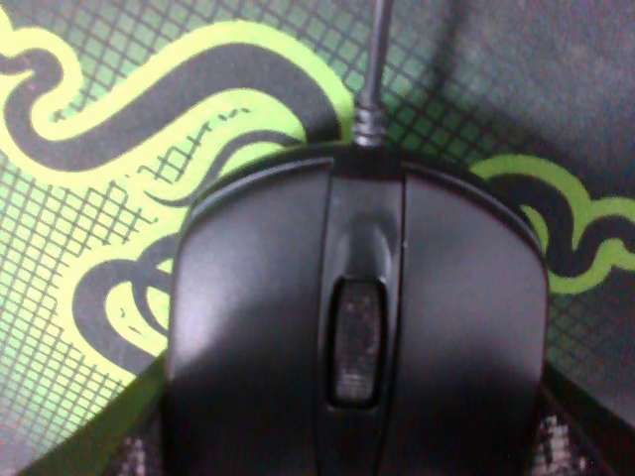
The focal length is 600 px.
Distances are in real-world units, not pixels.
From the point at (180, 121) to the point at (362, 29) it is 4 centimetres.
From the point at (129, 328) to the point at (496, 240) it is 9 centimetres.
From the point at (243, 36) to the point at (236, 298) it is 5 centimetres.
The point at (129, 328) is at a depth of 14 centimetres.
From the viewpoint of this photo, the point at (496, 240) is 9 centimetres away.
Ranking the point at (236, 298) and the point at (180, 121) by depth, the farther comes out as the point at (180, 121).
